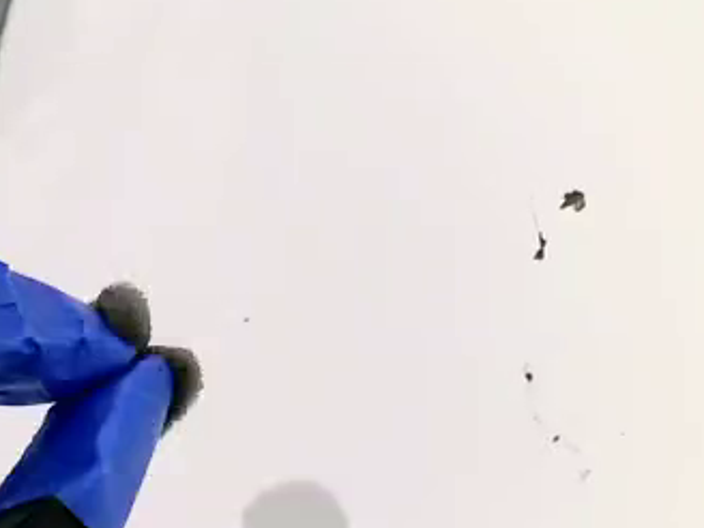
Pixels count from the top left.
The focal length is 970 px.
measured depth of the spot at pixel (531, 1) (cm) ... 18.1
range to the spot at pixel (537, 170) (cm) ... 16.3
camera range to the spot at pixel (331, 475) (cm) ... 16.3
camera range to the spot at pixel (634, 426) (cm) ... 13.5
the spot at pixel (275, 484) camera range (cm) ... 17.0
the spot at pixel (26, 76) observed depth (cm) ... 31.3
distance from camera to the spot at pixel (408, 372) (cm) ... 16.2
